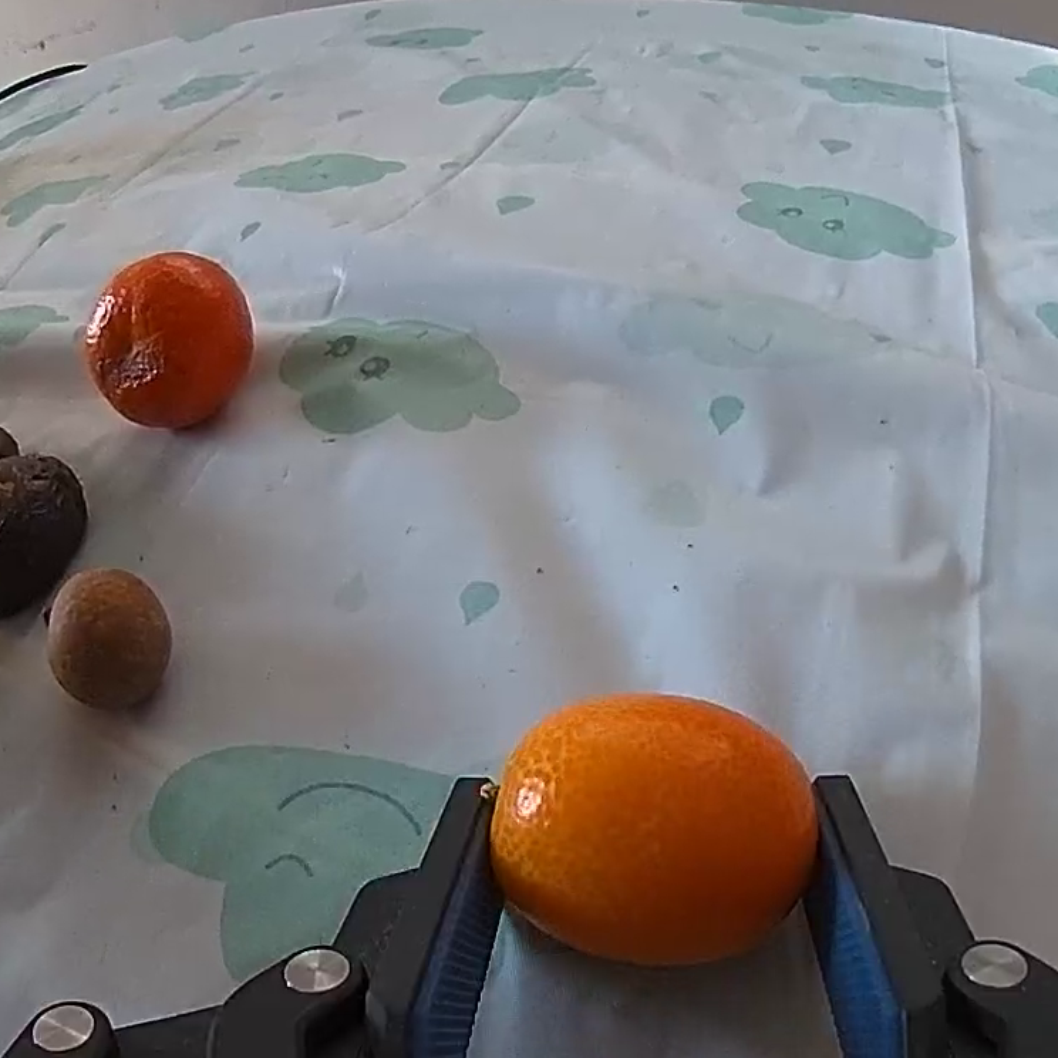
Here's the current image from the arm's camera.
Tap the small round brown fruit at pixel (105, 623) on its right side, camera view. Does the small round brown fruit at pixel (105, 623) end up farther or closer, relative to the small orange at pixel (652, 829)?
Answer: Farther.
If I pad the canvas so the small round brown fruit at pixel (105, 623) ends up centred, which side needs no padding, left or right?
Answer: Right.
